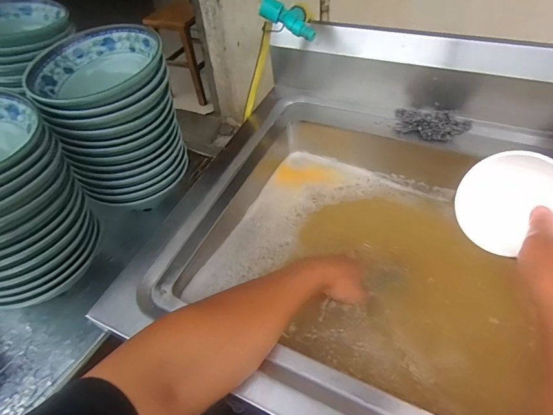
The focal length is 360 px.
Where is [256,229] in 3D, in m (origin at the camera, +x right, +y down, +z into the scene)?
(-0.033, 0.038, 0.615)

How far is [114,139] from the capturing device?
462mm

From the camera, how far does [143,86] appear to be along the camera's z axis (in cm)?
44.4

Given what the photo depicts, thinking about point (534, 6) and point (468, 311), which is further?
point (534, 6)

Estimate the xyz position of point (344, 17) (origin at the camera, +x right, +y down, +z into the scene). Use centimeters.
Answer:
(22.6, -63.1, 119.9)

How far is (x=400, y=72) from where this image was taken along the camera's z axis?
80.0cm

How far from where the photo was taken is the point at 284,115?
0.708 meters

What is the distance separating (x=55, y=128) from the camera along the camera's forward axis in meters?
0.413

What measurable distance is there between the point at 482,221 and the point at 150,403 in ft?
1.223

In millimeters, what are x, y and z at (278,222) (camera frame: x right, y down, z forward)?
(3, 26, 630)

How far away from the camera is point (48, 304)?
1.683 feet

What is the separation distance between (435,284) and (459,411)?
0.169 m

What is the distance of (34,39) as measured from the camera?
482 millimetres

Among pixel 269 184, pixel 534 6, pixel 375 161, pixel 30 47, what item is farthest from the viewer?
pixel 534 6

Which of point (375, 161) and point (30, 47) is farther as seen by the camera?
point (375, 161)

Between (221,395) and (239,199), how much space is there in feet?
1.000

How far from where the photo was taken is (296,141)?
27.51 inches

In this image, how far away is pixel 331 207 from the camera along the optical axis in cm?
64.3

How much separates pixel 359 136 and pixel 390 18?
2.170 ft

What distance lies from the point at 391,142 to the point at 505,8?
2.268 feet

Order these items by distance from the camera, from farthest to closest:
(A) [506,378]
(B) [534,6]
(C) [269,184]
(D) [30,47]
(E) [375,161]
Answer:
(B) [534,6] > (E) [375,161] > (C) [269,184] > (D) [30,47] > (A) [506,378]

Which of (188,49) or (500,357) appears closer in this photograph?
(500,357)

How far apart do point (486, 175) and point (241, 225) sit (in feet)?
1.210
